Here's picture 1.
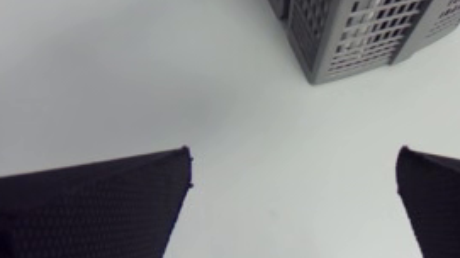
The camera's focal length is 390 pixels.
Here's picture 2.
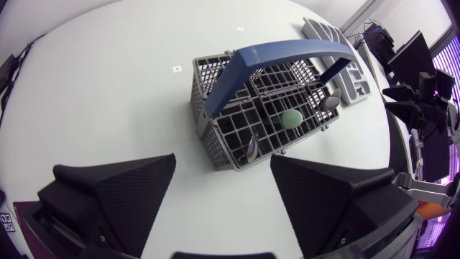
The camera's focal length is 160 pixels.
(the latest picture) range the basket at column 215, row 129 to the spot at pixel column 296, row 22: 0.624 m.
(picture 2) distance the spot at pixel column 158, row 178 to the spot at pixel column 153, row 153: 0.198 m.
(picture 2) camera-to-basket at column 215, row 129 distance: 0.174 m.
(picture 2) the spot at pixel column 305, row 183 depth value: 0.068 m.
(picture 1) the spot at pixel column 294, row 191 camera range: 0.258 m.
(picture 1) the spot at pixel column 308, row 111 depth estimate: 0.274 m.
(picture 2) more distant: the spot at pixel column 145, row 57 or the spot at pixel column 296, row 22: The spot at pixel column 296, row 22.
